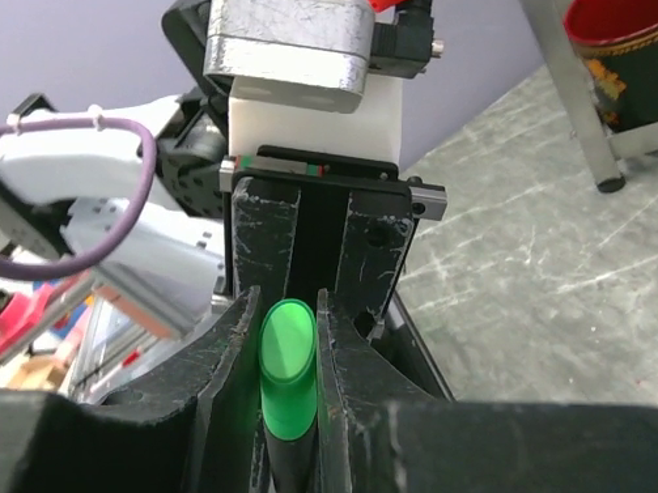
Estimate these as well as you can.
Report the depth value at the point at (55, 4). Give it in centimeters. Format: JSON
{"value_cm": 53.8}
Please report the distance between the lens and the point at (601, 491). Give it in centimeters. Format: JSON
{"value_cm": 3.1}
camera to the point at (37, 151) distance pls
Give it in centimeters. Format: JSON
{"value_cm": 35.5}
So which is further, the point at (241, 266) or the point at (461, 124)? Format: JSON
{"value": "point at (461, 124)"}
